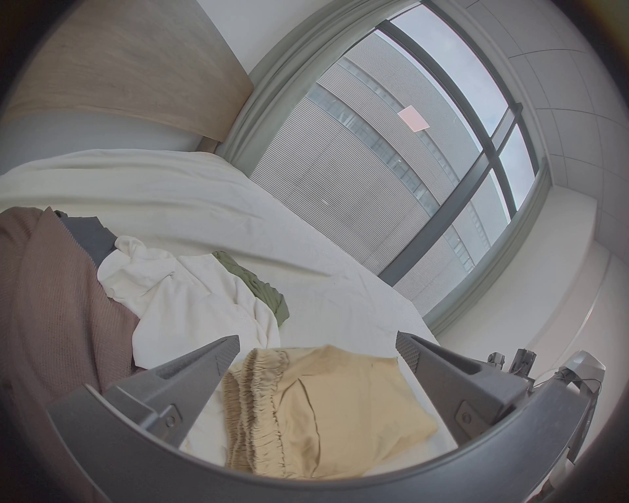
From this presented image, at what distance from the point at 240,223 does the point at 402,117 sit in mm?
1320

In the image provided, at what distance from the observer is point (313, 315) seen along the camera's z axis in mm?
365

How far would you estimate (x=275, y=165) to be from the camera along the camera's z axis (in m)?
1.020

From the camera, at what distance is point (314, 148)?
1.002m

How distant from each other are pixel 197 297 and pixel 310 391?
16.6 centimetres

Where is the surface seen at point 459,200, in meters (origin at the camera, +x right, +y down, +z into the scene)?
(1.190, -0.421, 1.089)

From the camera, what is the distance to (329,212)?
3.869 ft

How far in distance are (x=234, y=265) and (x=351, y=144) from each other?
3.609ft

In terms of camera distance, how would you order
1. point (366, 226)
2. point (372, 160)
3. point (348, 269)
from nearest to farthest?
point (348, 269)
point (372, 160)
point (366, 226)

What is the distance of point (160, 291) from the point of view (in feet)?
0.472

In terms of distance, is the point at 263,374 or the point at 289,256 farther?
the point at 289,256

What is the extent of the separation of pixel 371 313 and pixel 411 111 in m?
1.418

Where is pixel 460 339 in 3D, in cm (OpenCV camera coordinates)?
(154.7, 92.9, 130.5)

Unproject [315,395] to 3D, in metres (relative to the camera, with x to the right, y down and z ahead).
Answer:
(0.002, 0.158, 0.151)

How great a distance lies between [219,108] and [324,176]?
2.421 feet

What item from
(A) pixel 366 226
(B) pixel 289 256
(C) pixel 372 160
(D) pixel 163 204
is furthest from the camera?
(A) pixel 366 226

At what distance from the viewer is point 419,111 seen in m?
0.929

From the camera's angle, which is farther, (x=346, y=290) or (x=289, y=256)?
(x=346, y=290)

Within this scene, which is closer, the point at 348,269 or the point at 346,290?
the point at 346,290

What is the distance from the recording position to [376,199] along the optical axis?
1168 mm

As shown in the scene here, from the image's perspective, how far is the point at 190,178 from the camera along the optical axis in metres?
0.429

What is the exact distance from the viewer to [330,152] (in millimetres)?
1020

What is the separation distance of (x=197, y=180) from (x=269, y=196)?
0.454 m
